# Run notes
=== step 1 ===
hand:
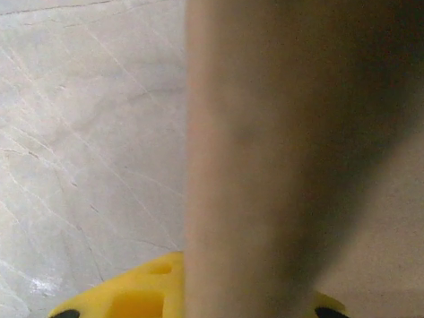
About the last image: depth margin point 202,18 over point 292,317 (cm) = 10.0
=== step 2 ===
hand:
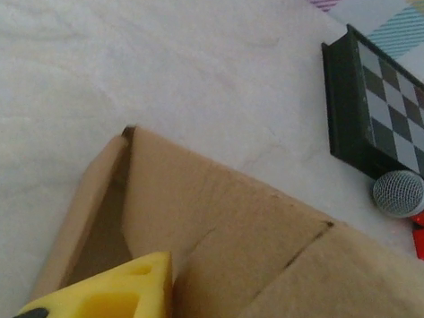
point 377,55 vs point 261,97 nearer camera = point 261,97
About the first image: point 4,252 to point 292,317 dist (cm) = 15.9
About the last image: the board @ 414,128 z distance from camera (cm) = 44.4
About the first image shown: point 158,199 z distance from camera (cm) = 17.6
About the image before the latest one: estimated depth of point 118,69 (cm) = 16.2
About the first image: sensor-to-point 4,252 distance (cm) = 17.0
